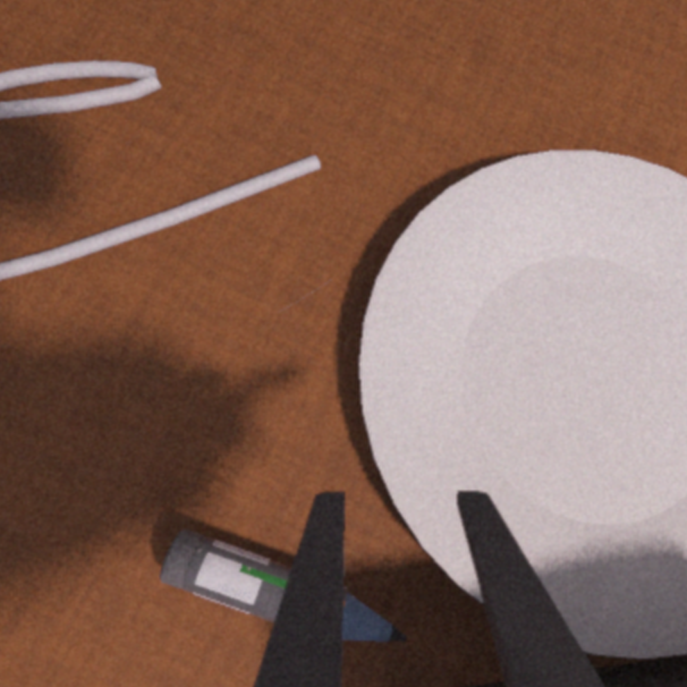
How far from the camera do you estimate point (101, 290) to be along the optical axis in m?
0.206

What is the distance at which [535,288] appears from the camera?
216mm

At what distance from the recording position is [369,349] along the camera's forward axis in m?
0.188

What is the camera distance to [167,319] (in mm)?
204

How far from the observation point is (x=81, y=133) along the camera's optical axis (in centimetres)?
22.5

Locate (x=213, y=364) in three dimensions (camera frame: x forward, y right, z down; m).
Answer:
(0.201, -0.052, 0.009)

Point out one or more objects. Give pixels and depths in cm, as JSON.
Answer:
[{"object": "plate", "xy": [610, 396], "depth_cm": 20.5}, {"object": "marker", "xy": [254, 584], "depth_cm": 16.3}]

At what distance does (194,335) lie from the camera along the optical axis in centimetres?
20.3

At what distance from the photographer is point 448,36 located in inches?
10.02

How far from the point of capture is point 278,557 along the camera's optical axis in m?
0.182
